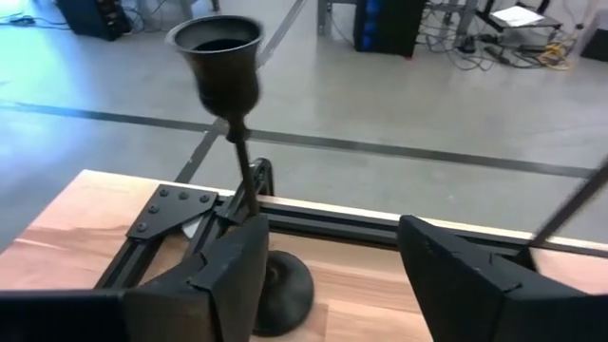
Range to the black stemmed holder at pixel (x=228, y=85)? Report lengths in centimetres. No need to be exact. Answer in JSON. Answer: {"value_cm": 11}
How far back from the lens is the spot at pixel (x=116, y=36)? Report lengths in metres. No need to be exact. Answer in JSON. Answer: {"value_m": 2.69}
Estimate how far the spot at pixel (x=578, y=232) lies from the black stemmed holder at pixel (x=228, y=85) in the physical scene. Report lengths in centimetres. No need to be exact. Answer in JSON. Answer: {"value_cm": 167}
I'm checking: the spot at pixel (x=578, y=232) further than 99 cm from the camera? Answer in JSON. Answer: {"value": true}
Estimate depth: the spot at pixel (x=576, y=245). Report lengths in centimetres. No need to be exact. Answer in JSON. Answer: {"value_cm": 26}
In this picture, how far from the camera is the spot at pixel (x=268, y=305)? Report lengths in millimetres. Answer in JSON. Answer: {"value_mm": 233}
